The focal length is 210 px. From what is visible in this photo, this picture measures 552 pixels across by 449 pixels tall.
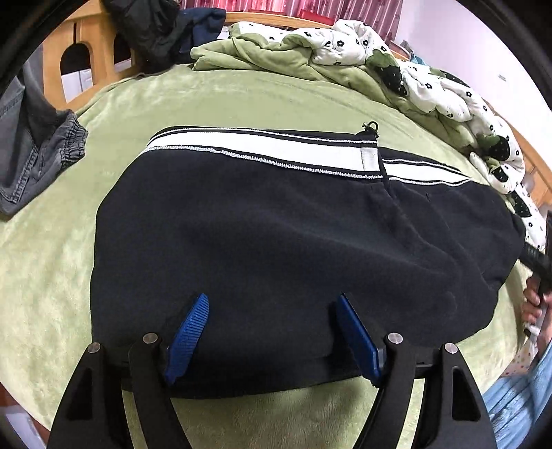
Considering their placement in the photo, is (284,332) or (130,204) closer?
(284,332)

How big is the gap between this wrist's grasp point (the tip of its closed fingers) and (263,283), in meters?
0.010

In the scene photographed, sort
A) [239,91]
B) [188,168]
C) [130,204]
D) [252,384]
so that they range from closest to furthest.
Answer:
[252,384]
[130,204]
[188,168]
[239,91]

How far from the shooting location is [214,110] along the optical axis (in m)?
0.312

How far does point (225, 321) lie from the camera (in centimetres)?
11.2

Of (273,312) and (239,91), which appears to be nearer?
(273,312)

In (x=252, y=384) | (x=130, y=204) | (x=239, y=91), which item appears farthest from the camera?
(x=239, y=91)

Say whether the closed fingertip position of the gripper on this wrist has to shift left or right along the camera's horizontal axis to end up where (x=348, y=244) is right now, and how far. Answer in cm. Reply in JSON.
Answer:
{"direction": "right", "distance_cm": 5.4}

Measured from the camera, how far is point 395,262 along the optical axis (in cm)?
14.0

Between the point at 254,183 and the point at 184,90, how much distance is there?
1.369 feet

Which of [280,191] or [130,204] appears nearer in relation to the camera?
[130,204]

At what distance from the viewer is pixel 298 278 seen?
0.130 m

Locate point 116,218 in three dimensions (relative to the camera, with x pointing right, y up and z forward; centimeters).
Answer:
(-11.2, 1.6, 12.3)

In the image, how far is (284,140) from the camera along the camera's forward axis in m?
0.205

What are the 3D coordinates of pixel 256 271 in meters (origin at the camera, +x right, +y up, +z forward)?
(-0.010, -0.019, 0.131)

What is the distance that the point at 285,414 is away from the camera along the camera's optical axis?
0.324 ft

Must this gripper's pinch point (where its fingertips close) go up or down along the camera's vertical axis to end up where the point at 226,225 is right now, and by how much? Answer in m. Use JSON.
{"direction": "up", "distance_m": 0.045}

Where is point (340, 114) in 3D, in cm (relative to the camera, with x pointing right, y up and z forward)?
(15.0, 27.7, 39.1)

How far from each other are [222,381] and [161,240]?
9.7 centimetres

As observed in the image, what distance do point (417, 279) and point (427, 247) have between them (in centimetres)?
5.9

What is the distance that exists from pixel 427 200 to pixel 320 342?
0.773 ft

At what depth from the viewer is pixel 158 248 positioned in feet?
0.416

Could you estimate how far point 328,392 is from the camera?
0.360 feet

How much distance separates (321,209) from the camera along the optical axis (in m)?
0.180

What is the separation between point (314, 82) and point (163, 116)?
0.513m

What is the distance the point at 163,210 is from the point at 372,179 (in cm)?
20.7

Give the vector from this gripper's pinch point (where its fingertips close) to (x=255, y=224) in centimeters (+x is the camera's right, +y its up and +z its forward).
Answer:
(-1.1, 4.5, 1.4)
